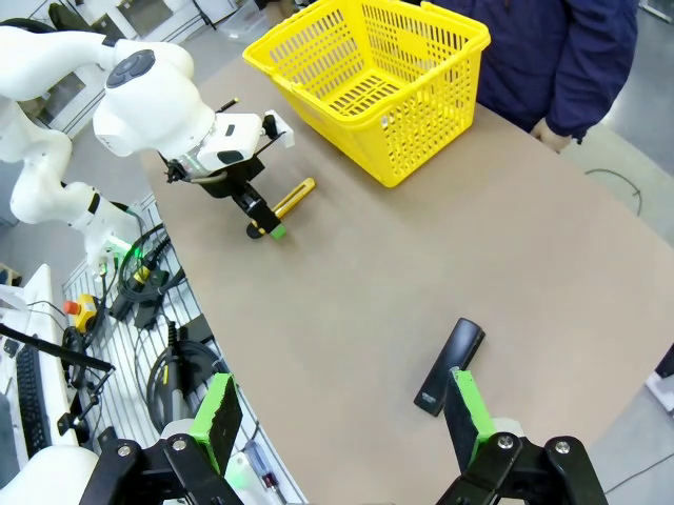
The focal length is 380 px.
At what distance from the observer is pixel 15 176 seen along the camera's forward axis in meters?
2.931

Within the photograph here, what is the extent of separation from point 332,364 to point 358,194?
27.0 centimetres

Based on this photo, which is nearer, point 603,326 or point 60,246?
point 603,326

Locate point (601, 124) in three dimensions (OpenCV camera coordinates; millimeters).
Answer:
(1315, -688, 1491)

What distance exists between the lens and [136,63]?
348 millimetres

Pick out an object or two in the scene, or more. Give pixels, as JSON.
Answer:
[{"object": "black stapler", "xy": [451, 365]}]

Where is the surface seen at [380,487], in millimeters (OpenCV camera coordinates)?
(52, 269, 403)

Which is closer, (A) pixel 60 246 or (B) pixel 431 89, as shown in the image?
(B) pixel 431 89

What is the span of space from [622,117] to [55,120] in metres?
5.173

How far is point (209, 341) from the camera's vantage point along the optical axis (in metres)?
0.747

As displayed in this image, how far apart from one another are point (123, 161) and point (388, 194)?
9.776 ft

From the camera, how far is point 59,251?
2.642 meters

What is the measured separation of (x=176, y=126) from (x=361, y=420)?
0.420 m

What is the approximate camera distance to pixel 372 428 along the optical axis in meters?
0.440

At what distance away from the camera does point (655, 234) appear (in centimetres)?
40.7

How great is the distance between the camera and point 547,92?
1.905 ft

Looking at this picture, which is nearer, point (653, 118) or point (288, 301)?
point (288, 301)

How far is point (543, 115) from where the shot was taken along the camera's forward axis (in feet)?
2.079
